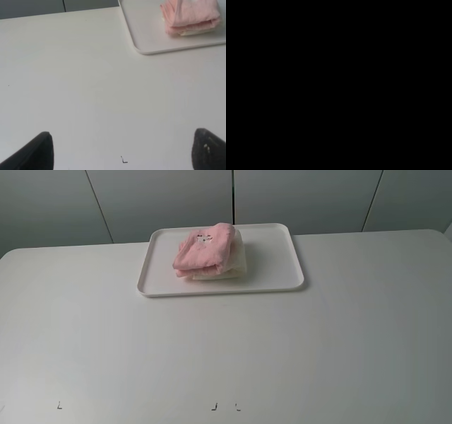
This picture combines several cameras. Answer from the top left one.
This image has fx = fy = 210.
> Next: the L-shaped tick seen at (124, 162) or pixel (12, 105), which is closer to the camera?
The L-shaped tick seen at (124, 162).
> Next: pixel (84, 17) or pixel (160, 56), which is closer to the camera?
Pixel (160, 56).
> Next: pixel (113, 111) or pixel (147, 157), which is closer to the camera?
Pixel (147, 157).
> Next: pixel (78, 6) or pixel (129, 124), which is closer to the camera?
Pixel (129, 124).
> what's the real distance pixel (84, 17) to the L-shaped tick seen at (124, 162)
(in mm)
422 millimeters.
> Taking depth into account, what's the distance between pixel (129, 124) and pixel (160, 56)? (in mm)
201 millimeters.
